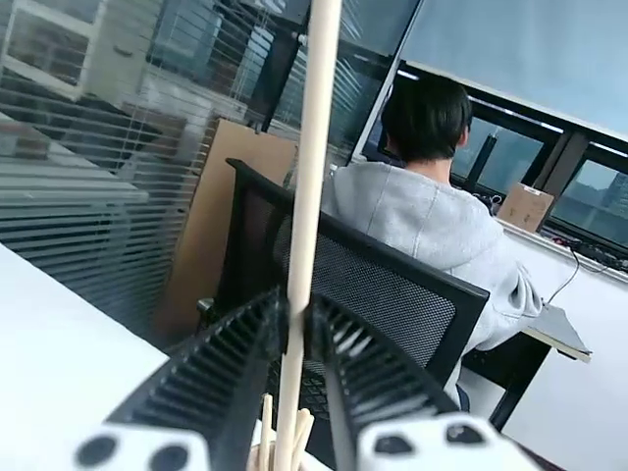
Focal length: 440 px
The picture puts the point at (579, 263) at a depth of 1.812 meters.
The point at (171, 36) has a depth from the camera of 0.942 meters.
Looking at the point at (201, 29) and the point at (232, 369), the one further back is the point at (201, 29).
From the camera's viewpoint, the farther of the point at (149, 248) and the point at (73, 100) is the point at (149, 248).
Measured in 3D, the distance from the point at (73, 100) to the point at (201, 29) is 0.342 meters.
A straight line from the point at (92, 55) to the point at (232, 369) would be 0.891 meters long.
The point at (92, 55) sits 0.809 meters from the camera.
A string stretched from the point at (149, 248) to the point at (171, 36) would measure 0.516 meters.
